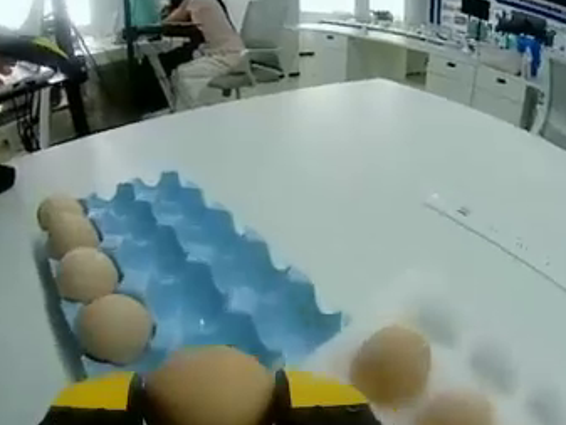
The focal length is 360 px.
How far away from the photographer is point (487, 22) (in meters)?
4.49

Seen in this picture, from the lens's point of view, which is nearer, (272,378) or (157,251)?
(272,378)

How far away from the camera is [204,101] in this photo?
6.659ft

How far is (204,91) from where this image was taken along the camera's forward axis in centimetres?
199.7

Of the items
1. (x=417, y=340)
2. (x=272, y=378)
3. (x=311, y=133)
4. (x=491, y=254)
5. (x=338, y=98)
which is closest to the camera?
(x=272, y=378)

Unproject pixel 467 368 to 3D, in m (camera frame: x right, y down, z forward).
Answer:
(0.113, 0.089, 0.173)

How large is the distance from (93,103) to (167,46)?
1.908ft

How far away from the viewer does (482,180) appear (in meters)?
0.46

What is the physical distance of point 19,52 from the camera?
27.6cm

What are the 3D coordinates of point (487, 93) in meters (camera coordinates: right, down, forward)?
(1.478, -0.798, 2.080)

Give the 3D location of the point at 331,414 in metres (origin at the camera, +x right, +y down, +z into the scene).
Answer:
(0.015, 0.051, 0.080)

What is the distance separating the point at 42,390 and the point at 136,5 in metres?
1.76

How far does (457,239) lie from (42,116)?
1.92 meters

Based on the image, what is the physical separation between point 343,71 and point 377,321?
3.05 m

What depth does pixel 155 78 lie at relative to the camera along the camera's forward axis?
1.99 meters

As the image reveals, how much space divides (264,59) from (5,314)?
213.8 cm

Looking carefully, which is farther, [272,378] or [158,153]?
[158,153]

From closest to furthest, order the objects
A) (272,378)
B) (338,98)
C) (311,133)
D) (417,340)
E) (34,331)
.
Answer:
(272,378), (417,340), (34,331), (311,133), (338,98)

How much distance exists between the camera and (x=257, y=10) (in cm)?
222.8

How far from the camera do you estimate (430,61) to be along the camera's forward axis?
2347 mm

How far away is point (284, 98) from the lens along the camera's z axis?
72.1 centimetres

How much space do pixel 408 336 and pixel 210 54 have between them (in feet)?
7.41

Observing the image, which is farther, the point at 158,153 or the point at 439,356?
the point at 158,153
